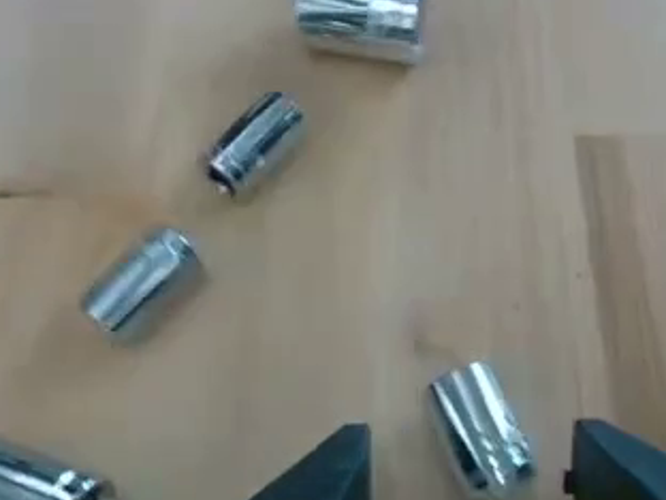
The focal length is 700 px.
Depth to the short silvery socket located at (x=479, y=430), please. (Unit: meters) 0.120 meters
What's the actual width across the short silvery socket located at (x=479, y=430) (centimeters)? 1.3 centimeters
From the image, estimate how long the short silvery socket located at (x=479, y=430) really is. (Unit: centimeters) 2.4 centimeters
